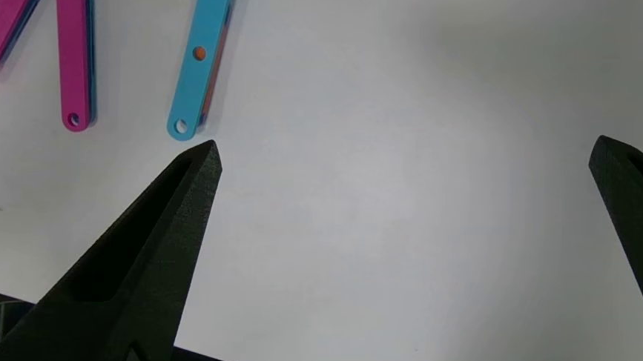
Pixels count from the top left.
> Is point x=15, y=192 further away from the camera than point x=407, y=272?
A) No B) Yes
B
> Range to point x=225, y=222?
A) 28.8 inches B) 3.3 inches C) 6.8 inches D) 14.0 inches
D
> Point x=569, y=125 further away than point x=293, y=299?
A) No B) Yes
A
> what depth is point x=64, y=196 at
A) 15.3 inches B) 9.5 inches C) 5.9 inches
A
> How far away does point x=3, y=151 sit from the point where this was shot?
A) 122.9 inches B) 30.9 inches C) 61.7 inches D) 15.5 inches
D
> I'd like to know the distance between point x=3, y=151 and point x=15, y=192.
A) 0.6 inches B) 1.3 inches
B
